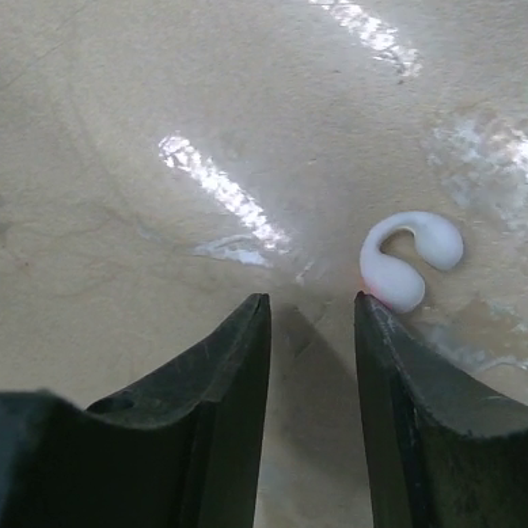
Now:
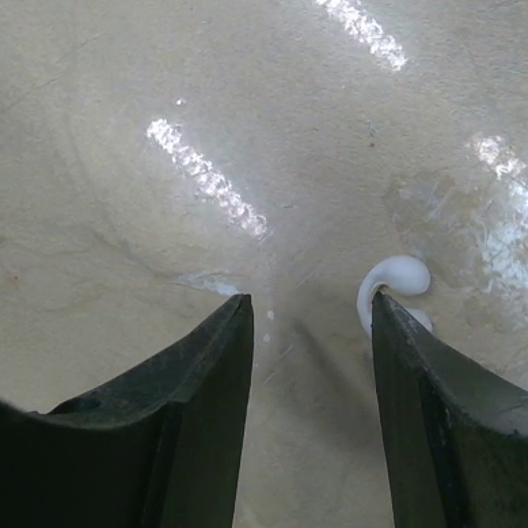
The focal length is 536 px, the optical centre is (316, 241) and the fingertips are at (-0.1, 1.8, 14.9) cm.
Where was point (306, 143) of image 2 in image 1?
[327, 87]
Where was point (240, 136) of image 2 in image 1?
[255, 87]
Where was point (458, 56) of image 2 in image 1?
out of view
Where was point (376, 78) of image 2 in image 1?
[400, 8]
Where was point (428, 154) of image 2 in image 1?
[464, 86]
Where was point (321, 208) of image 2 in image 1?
[348, 157]
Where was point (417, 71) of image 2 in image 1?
out of view
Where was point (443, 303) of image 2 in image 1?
[492, 252]
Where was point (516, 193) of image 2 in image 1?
out of view
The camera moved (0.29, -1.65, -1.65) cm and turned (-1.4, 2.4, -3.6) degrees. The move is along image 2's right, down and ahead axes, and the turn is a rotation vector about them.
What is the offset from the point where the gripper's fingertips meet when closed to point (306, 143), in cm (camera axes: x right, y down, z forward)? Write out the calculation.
In image 1: (327, 87)
Lens distortion: small
Corrected for the turn = (327, 87) rotated by (1.4, -2.4, 3.6) degrees = (315, 73)
Parallax in y = 73 − 143 = -70 px
Pixels from centre = 73 − 241 = -168 px
Depth = (focal length × move down − pixels from centre × move ahead) / parallax = (536 × (-1.65) − (-168) × (-1.65)) / (-70) = (-884.4 − 277.2) / (-70) = -1161.6 / (-70) = 16.6 cm
Right of the camera = (x − centre x) × depth / focal length = (306 − 316) × 16.6 / 536 = -0.3 cm
Down from the camera = (y − centre y) × depth / focal length = (143 − 241) × 16.6 / 536 = -3.0 cm
From the fingertips = (right, down, depth) − fingertips = (-0.3, -3.0, 16.6) − (-0.1, 1.8, 14.9) = (-0.2, -4.8, 1.7) cm
Is that point where the fingertips would close? no
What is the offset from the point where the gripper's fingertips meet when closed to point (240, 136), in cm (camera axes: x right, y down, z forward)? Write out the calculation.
In image 1: (255, 87)
Lens distortion: small
Corrected for the turn = (255, 87) rotated by (1.4, -2.4, 3.6) degrees = (242, 68)
Parallax in y = 68 − 136 = -68 px
Pixels from centre = 68 − 241 = -173 px
Depth = (focal length × move down − pixels from centre × move ahead) / parallax = (536 × (-1.65) − (-173) × (-1.65)) / (-68) = (-884.4 − 285.45) / (-68) = -1169.85 / (-68) = 17.2 cm
Right of the camera = (x − centre x) × depth / focal length = (240 − 316) × 17.2 / 536 = -2.4 cm
Down from the camera = (y − centre y) × depth / focal length = (136 − 241) × 17.2 / 536 = -3.4 cm
From the fingertips = (right, down, depth) − fingertips = (-2.4, -3.4, 17.2) − (-0.1, 1.8, 14.9) = (-2.3, -5.2, 2.3) cm
Is that point where the fingertips would close? no
